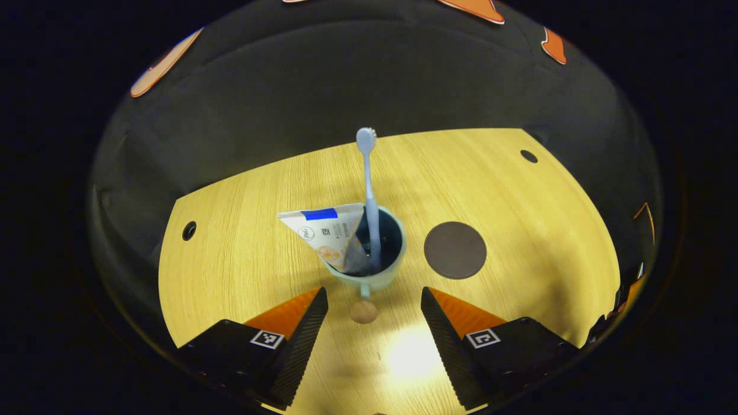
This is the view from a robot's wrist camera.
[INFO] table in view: Yep
